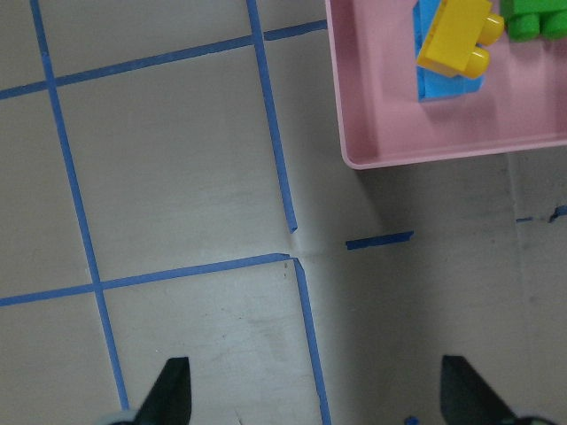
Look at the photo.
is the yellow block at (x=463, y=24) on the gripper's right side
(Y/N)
Y
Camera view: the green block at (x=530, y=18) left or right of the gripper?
right
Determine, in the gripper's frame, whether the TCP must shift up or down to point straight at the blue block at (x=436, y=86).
up
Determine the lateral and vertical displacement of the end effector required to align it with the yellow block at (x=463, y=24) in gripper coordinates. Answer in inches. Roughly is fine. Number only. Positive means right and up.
+6, +8
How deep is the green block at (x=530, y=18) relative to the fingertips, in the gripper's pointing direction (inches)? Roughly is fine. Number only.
10
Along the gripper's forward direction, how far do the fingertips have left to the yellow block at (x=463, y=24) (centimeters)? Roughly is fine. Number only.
22
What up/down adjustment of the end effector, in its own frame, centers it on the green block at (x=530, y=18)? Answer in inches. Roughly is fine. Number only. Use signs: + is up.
+9
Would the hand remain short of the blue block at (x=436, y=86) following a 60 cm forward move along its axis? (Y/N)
N
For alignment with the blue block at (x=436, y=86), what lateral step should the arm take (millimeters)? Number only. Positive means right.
+134
